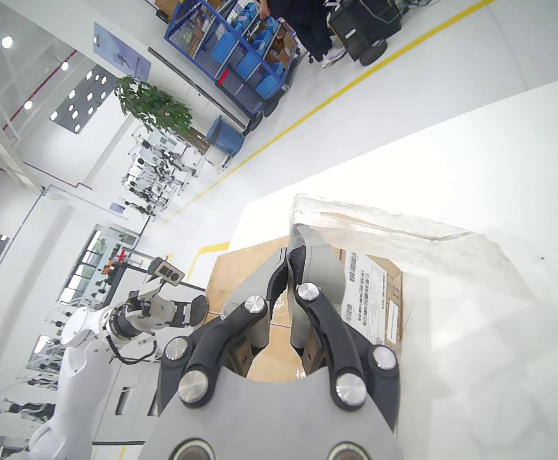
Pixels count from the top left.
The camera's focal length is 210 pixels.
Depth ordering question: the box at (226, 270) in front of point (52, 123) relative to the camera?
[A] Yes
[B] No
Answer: [A] Yes
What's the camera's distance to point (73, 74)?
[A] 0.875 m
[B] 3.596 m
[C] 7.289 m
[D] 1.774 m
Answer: [B] 3.596 m
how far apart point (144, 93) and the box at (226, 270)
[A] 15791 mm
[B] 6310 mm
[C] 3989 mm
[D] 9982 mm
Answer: [C] 3989 mm
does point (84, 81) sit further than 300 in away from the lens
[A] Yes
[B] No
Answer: [B] No
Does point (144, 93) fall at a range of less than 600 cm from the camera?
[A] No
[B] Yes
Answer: [B] Yes
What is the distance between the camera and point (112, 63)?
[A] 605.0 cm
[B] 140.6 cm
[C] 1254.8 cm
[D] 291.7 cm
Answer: [D] 291.7 cm
